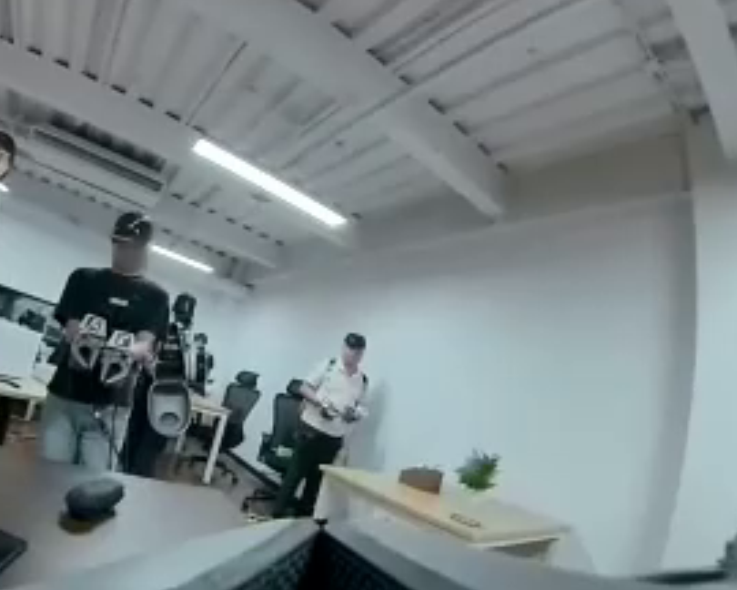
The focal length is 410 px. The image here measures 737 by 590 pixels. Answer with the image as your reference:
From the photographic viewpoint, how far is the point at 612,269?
226.1 cm

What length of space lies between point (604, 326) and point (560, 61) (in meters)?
1.448

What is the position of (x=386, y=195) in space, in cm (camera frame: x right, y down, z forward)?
(16.8, -89.8, 368.1)

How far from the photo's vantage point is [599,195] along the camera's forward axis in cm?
244.4

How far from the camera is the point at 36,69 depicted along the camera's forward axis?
2.362 m

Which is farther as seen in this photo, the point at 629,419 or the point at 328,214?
the point at 328,214

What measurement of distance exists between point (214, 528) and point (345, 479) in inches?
50.12

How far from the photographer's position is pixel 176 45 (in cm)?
227.7

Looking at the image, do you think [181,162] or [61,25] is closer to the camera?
[61,25]

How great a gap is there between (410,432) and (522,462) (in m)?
0.894

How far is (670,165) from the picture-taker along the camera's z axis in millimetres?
2141

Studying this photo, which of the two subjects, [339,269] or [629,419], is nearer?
[629,419]

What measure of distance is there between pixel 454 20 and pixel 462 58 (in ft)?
1.094

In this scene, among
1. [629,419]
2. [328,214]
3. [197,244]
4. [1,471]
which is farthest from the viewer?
[197,244]

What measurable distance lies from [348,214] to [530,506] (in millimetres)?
3086

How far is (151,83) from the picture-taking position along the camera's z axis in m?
2.656

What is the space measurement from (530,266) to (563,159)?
791 mm

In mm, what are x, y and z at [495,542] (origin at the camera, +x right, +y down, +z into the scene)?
(520, 962, 1462)

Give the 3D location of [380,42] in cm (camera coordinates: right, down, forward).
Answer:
(9.5, -139.5, 209.9)

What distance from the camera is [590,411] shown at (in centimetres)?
211.0

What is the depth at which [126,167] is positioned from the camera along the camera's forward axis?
11.613 ft

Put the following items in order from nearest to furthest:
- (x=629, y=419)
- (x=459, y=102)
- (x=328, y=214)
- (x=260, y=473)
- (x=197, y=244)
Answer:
(x=629, y=419), (x=459, y=102), (x=328, y=214), (x=260, y=473), (x=197, y=244)

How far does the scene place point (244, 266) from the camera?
17.253 ft
